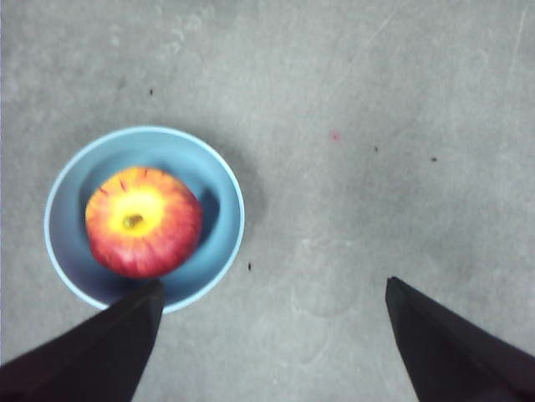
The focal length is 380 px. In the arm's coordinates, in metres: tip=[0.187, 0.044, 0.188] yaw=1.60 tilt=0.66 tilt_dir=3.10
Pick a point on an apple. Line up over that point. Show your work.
Apple: at (145, 220)
Where the gripper would land: (259, 302)
Error right in the image ≈ -0.073 m
Error up in the image ≈ 0.045 m
Image right, in the arm's axes = (cos(yaw), sin(yaw)) = (cos(1.60), sin(1.60)) = (-0.029, 1.000)
Image up, in the arm's axes = (-sin(yaw), cos(yaw)) = (-1.000, -0.029)
Move = error right * image right + error up * image up = -0.073 * (-0.029, 1.000) + 0.045 * (-1.000, -0.029) = (-0.043, -0.074) m
Goal = tip + move = (0.187, 0.044) + (-0.043, -0.074) = (0.144, -0.030) m
Distance to move = sqrt((-0.043)^2 + (-0.074)^2) = 0.086 m
Lined up before moving (within 0.02 m)? 0.086 >= 0.02, so no
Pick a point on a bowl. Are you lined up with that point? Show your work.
Bowl: at (218, 179)
Where the gripper would land: (259, 302)
Error right in the image ≈ -0.033 m
Error up in the image ≈ 0.084 m
Image right, in the arm's axes = (cos(yaw), sin(yaw)) = (cos(1.60), sin(1.60)) = (-0.029, 1.000)
Image up, in the arm's axes = (-sin(yaw), cos(yaw)) = (-1.000, -0.029)
Move = error right * image right + error up * image up = -0.033 * (-0.029, 1.000) + 0.084 * (-1.000, -0.029) = (-0.083, -0.035) m
Goal = tip + move = (0.187, 0.044) + (-0.083, -0.035) = (0.104, 0.009) m
Distance to move = sqrt((-0.083)^2 + (-0.035)^2) = 0.090 m
Lined up (within 0.02 m)? 0.090 >= 0.02, so no
